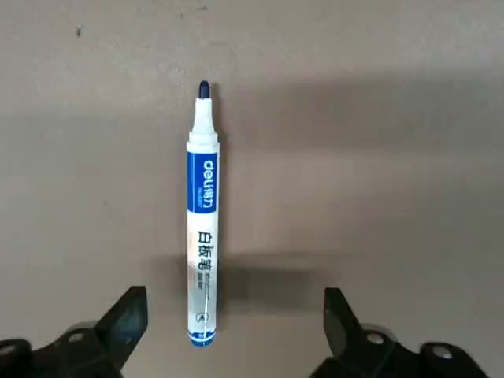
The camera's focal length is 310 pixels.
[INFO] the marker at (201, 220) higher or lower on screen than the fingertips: higher
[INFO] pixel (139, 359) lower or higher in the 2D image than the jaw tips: lower
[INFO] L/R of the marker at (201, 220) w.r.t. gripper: left
